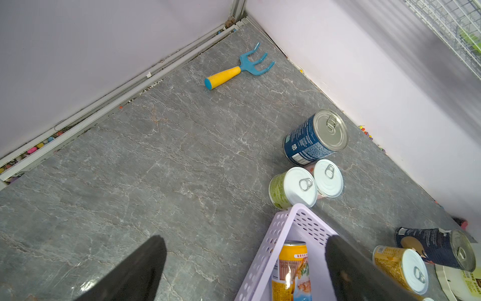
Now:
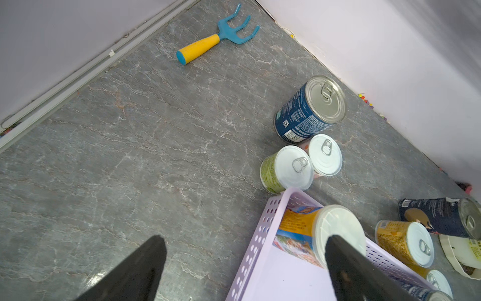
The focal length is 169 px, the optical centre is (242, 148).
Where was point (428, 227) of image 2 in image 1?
[422, 256]
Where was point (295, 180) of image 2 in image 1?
[301, 198]
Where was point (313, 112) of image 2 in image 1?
[319, 140]
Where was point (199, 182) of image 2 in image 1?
[215, 192]
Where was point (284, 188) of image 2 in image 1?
[291, 204]
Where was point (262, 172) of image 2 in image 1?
[271, 189]
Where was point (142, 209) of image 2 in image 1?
[165, 211]
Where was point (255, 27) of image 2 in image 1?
[270, 62]
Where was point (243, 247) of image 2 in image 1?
[251, 256]
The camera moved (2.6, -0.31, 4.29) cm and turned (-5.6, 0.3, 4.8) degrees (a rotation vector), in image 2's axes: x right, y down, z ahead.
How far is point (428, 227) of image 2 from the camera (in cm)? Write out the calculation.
Same point in image 1: (422, 256)
Lens distortion: small, but non-square pixels can throw off triangulation
Depth ≈ 36.9 cm
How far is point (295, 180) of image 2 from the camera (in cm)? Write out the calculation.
Same point in image 1: (301, 198)
Lens distortion: small
Without the rotation = (301, 198) rotated by (5.6, -0.3, -4.8) degrees = (302, 176)
Shift in x = 302 - 295 = 7 px, too small to triangulate
Depth ≈ 28.1 cm
